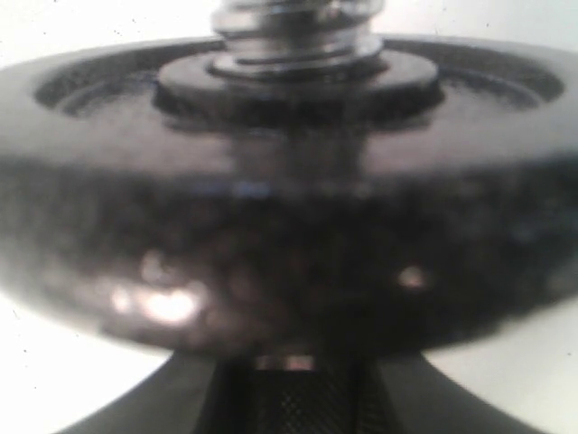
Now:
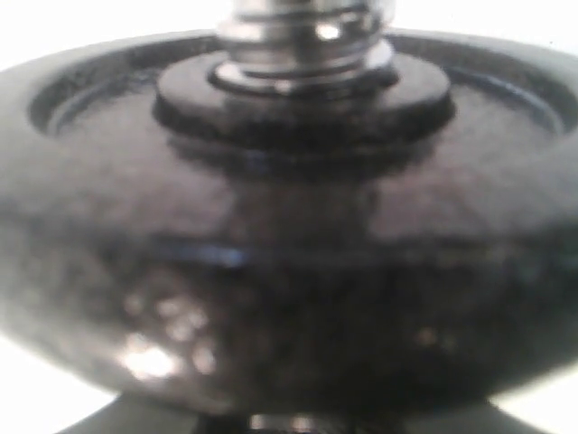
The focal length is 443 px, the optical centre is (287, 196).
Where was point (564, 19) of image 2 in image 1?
out of view
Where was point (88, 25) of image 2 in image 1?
[82, 21]
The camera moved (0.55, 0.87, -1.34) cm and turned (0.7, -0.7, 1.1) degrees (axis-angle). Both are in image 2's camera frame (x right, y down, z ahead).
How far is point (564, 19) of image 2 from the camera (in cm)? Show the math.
Same point in image 1: out of view, so can't triangulate
Estimated depth ≈ 16.2 cm
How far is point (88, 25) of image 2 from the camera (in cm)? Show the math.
Same point in image 1: (82, 21)
Lens distortion: small
Corrected for the turn = (82, 21) rotated by (-0.7, 0.7, -1.1) degrees = (86, 32)
Disparity in y = 32 − 25 = 7 px, too small to triangulate
Estimated depth ≈ 22.8 cm
